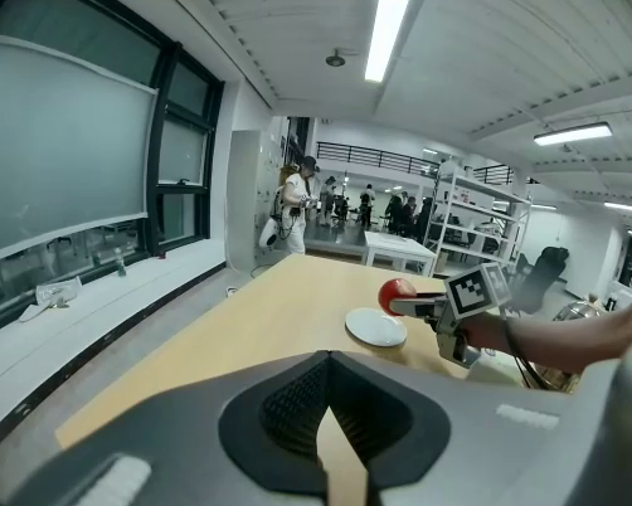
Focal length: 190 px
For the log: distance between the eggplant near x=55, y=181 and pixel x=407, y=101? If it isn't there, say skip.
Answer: skip
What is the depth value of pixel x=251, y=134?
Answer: 2.04 meters
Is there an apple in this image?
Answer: yes
